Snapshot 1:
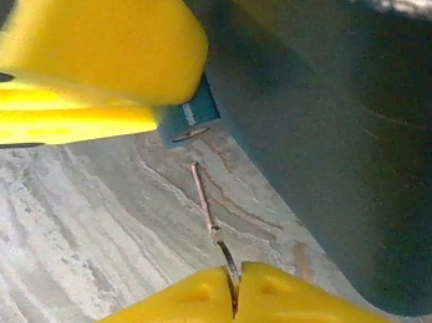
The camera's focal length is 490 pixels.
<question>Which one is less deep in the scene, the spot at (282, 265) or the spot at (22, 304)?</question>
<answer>The spot at (282, 265).</answer>
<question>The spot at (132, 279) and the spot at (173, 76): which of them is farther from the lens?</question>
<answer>The spot at (132, 279).</answer>
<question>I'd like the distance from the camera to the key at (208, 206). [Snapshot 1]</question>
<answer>159 millimeters.</answer>
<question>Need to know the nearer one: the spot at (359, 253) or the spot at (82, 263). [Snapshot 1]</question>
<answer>The spot at (359, 253).</answer>
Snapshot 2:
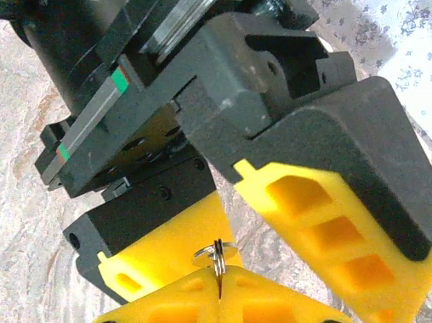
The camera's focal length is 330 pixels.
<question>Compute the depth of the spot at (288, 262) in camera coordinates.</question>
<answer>311 millimeters.</answer>
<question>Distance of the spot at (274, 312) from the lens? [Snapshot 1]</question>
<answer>76 millimeters.</answer>
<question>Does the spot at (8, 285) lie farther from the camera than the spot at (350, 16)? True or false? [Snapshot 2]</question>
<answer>False.</answer>
